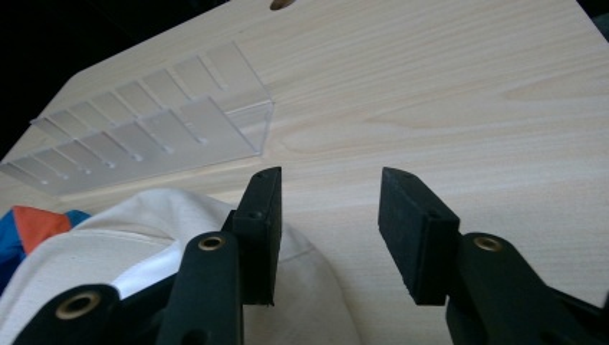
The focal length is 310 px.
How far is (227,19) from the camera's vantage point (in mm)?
462

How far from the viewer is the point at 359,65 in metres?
0.26

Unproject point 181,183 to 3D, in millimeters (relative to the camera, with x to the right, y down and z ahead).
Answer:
(-109, 9, 278)

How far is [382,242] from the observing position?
0.557 feet

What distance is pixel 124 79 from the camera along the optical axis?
1.668 feet

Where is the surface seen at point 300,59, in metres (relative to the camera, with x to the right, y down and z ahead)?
(-0.002, -0.112, 0.308)

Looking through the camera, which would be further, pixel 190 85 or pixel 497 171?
pixel 190 85

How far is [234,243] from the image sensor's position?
0.07 meters

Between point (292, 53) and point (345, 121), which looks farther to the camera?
point (292, 53)

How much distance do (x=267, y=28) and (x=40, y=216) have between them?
0.31 metres

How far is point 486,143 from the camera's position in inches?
6.89

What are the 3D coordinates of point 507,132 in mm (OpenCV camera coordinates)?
(114, -23, 173)

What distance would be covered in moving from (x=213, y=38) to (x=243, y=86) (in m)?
0.19

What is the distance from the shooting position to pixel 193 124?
229mm

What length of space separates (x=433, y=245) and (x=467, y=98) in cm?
15.9

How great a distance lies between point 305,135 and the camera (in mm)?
243

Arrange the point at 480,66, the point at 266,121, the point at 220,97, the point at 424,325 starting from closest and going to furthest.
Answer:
the point at 424,325 < the point at 480,66 < the point at 266,121 < the point at 220,97

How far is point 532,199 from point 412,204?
4.34 inches

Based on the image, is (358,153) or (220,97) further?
(220,97)

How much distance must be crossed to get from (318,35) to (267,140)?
0.14 metres

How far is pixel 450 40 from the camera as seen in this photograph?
0.23 metres

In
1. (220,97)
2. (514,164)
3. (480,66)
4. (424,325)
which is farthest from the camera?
(220,97)

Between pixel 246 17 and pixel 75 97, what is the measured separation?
37.6cm
